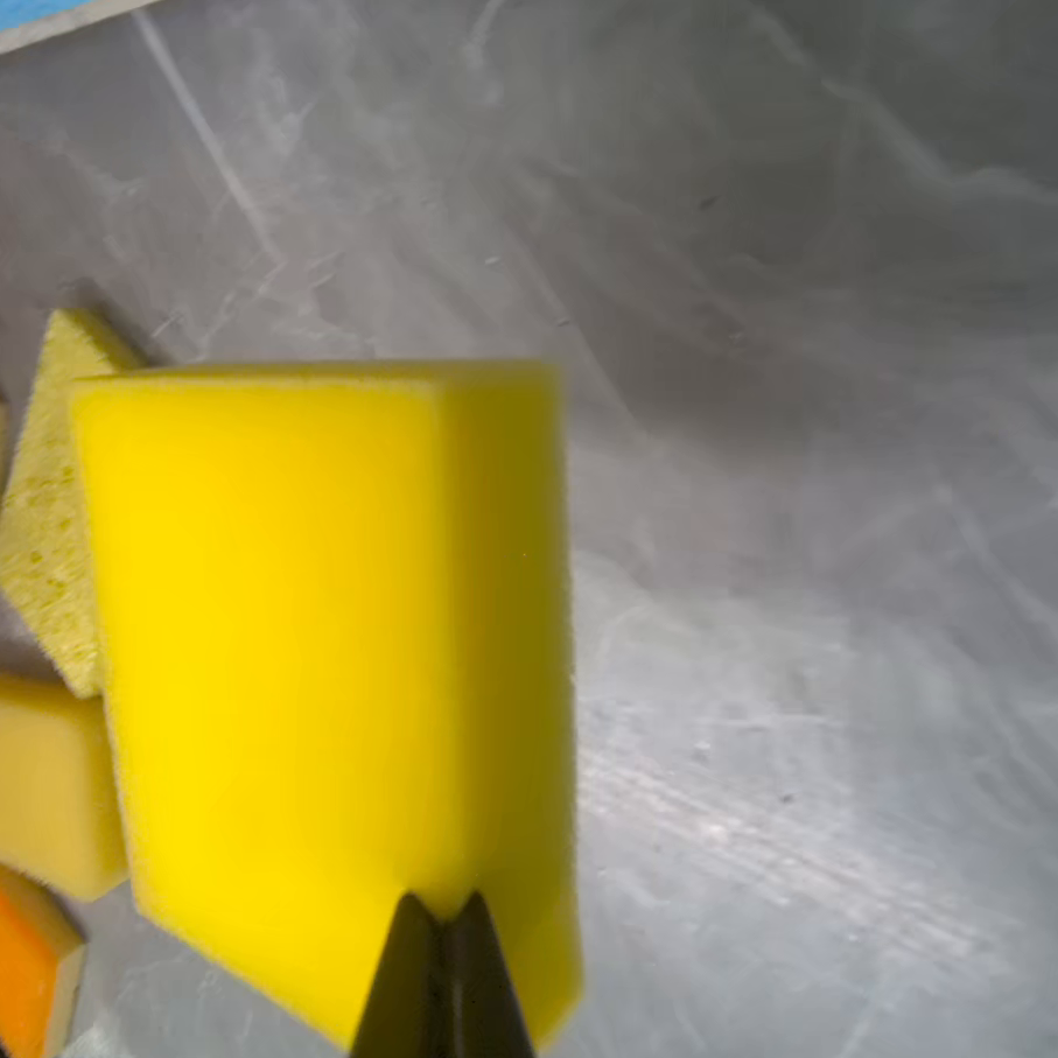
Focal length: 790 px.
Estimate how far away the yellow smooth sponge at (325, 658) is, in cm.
9.4
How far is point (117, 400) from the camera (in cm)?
11.4
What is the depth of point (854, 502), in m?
0.17
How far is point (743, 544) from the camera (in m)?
0.18
